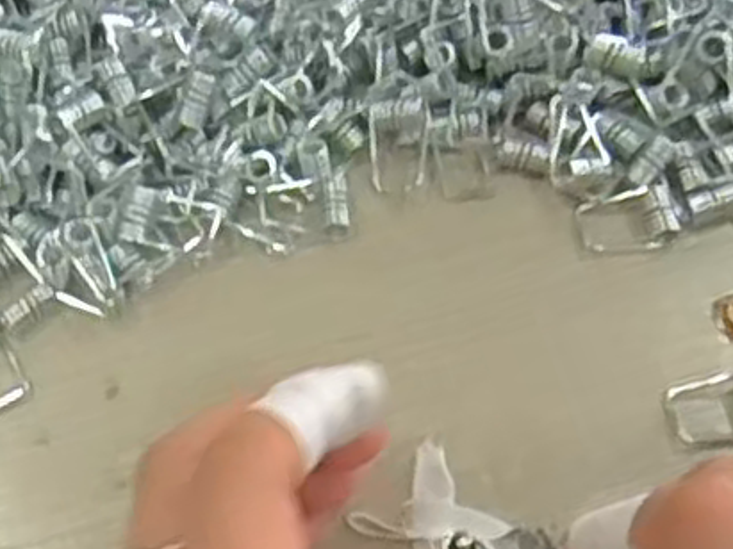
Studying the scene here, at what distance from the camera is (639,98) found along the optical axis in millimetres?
307

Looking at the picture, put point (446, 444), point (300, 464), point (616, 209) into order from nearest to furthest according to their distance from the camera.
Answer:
1. point (300, 464)
2. point (446, 444)
3. point (616, 209)

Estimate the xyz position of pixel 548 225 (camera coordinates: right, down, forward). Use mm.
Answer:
(44, -12, 298)

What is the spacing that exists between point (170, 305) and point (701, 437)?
123mm

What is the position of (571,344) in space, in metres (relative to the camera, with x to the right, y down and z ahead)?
(0.046, 0.016, 0.282)

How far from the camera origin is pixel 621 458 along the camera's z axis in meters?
0.270

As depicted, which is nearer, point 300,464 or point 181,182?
point 300,464

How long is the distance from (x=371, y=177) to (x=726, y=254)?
0.086 m

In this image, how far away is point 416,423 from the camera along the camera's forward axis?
0.895 ft

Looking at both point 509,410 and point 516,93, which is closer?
point 509,410

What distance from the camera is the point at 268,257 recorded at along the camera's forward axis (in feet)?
0.952

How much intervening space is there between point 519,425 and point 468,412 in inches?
0.46

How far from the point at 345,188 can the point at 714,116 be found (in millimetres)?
93

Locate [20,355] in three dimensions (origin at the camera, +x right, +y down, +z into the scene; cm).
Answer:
(-8.1, 1.9, 27.6)

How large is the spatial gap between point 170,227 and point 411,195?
2.39 inches

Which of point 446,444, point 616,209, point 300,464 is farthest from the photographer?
point 616,209

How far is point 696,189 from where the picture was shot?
0.979 ft

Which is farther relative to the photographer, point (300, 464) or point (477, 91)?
point (477, 91)

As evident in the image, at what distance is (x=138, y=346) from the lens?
0.915 ft

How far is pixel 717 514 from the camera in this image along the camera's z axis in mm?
204

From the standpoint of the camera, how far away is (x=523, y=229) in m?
0.298

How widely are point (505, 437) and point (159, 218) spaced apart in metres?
0.095

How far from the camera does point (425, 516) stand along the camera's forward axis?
26.2 centimetres
